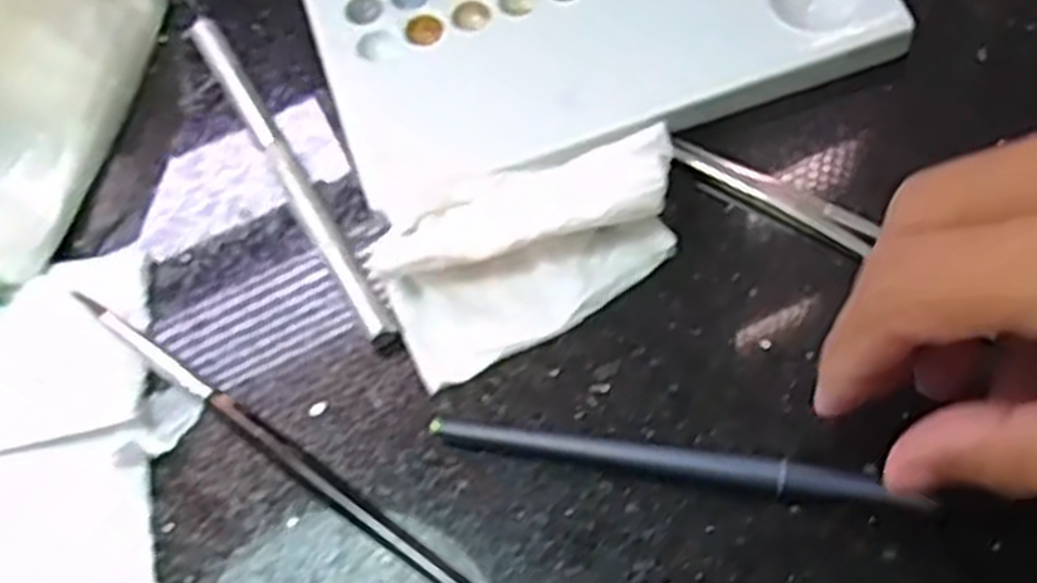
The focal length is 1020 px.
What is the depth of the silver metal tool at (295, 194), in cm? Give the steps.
Opposite edges: (196, 20), (390, 345)
Real size across the view: about 10.2 cm
Apparent size = sqrt((390 - 196)^2 + (345 - 20)^2) = 378 px
Depth = focal length * real size / apparent size = 1020 * 10.2 / 378 = 27.5 cm
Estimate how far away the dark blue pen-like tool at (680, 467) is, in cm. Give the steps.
Opposite edges: (429, 423), (935, 505)
Real size across the view: about 12.3 cm
Apparent size = sqrt((935 - 429)^2 + (505 - 423)^2) = 513 px
Depth = focal length * real size / apparent size = 1020 * 12.3 / 513 = 24.5 cm
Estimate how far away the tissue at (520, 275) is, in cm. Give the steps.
Opposite edges: (383, 294), (672, 150)
Real size across the view: about 8.2 cm
Apparent size = sqrt((672 - 383)^2 + (294 - 150)^2) = 323 px
Depth = focal length * real size / apparent size = 1020 * 8.2 / 323 = 25.9 cm
